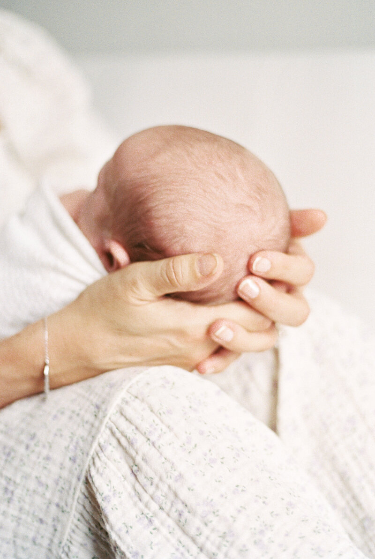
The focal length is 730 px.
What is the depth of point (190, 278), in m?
0.44
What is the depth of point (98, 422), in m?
0.44
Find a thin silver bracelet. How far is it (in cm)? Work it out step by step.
Pixel: (46, 361)
Edge pixels: (44, 316), (46, 398)
Size in pixels = sqrt((46 - 44)**2 + (398 - 316)**2) = 82 px
True size ~ 5.5 cm
Depth = focal length * true size / size in pixels = 730 * 5.5 / 82 = 49.0 cm
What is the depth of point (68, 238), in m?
0.52
